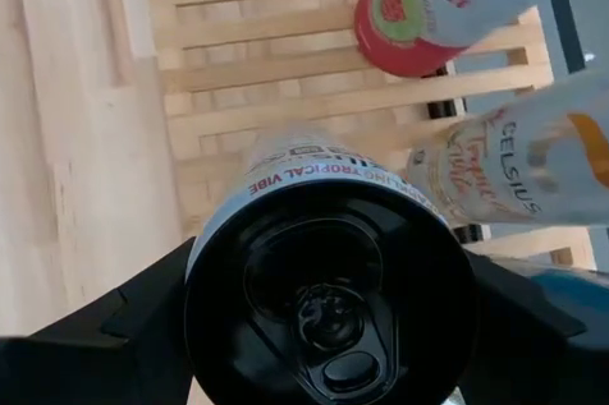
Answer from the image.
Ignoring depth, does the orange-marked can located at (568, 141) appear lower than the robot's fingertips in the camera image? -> no
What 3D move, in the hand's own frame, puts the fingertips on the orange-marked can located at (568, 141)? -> right 80 mm; up 22 mm; forward 30 mm
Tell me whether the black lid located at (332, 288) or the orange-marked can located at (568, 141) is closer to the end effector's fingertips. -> black lid
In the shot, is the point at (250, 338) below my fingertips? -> yes
